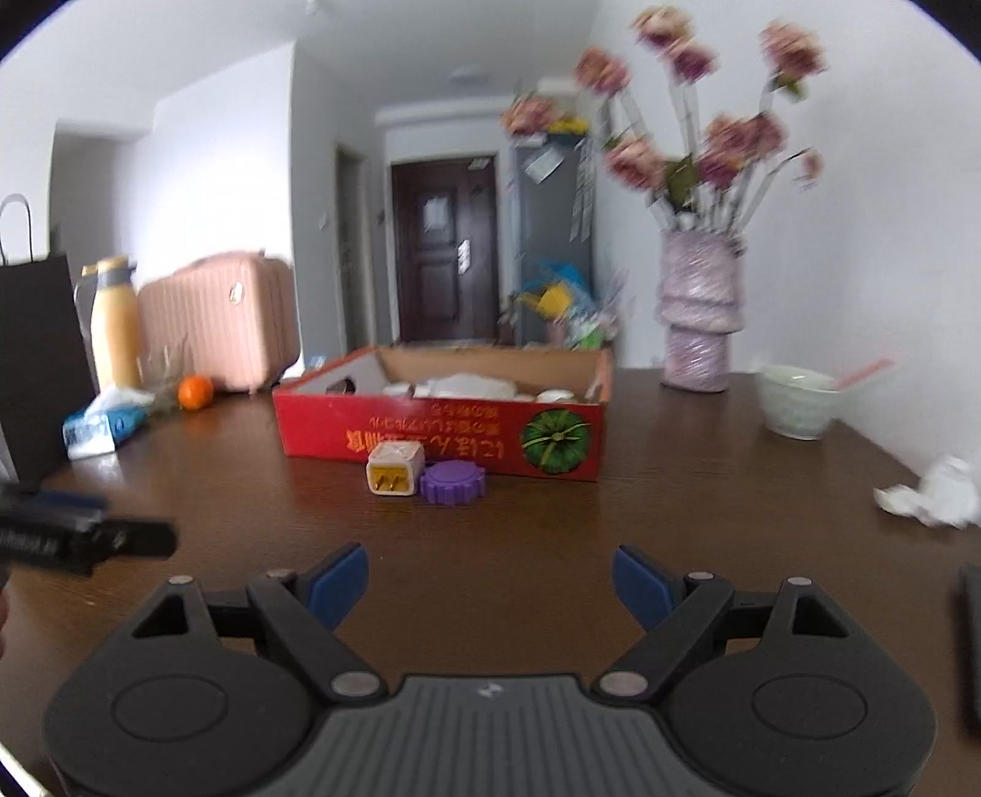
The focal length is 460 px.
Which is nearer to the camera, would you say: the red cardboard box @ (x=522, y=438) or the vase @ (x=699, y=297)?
the red cardboard box
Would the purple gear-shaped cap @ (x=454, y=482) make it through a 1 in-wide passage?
no
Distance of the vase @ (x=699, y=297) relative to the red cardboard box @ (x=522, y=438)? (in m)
around 0.375 m
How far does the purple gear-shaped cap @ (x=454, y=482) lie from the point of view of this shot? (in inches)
around 13.9 in
